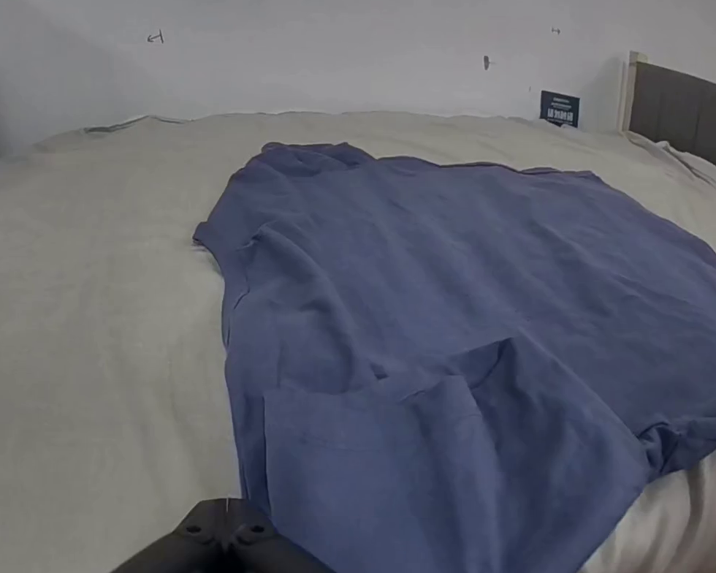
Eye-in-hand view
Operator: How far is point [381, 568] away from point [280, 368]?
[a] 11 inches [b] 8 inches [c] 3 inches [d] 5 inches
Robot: d
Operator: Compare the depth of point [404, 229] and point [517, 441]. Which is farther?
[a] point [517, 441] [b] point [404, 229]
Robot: b
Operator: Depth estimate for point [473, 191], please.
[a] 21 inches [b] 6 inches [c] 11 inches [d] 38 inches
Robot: a
